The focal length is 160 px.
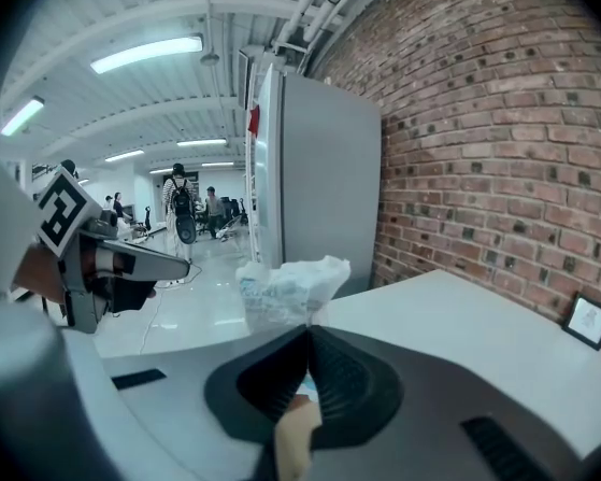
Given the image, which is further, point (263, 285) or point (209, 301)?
point (209, 301)

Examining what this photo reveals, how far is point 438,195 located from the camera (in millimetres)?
512

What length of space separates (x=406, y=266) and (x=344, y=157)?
58.3 centimetres

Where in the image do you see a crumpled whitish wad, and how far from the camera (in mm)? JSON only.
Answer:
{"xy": [285, 282], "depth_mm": 122}

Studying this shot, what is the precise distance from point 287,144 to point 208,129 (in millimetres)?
4350

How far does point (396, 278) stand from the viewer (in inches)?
29.80

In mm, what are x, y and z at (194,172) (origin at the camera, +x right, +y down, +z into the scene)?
(-2774, -1764, 3704)

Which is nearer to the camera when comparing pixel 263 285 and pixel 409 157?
pixel 263 285

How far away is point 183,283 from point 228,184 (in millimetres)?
2721

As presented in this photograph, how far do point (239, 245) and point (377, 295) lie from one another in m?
3.418

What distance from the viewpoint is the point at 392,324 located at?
300 mm

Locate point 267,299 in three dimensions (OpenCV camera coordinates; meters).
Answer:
(-0.027, 0.048, 0.126)

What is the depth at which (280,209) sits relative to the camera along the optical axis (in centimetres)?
59.4

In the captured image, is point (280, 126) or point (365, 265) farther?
point (365, 265)

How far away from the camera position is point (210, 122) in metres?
3.054

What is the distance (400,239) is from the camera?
28.28 inches

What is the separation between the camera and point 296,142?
55.0 cm

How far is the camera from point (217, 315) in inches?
55.18
